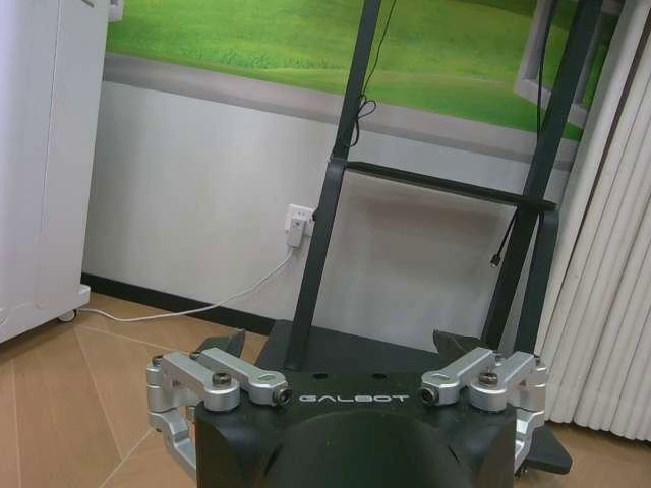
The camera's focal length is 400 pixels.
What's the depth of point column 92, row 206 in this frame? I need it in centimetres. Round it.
129 cm

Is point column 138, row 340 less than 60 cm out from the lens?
Nope

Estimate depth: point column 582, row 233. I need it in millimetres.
1005 mm

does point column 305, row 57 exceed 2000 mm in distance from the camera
Nope

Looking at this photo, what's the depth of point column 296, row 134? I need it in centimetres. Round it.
119 cm

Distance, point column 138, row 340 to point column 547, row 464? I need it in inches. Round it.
40 in

